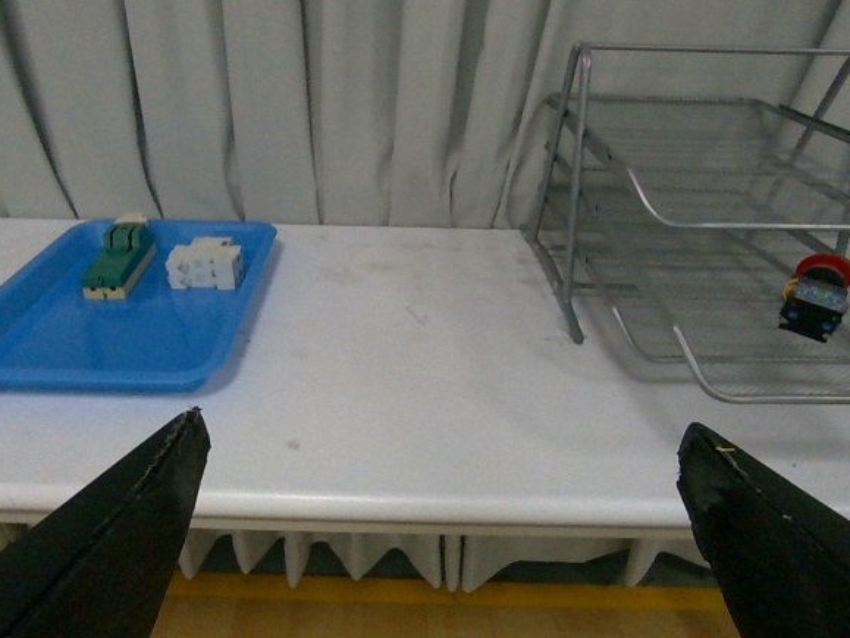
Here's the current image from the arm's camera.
Would the claim 'the green-and-cream block near column 116, row 257 sits to the left of the button near column 812, row 297 from the camera's view' be accurate?
Answer: yes
Where would the green-and-cream block near column 116, row 257 land, bottom or top, once the image is given a quarter-turn clockwise?
Answer: top
If a robot cleared objects in order of distance from the camera, farthest first, would the button near column 812, row 297 be cleared before the green-and-cream block near column 116, row 257?
Answer: no
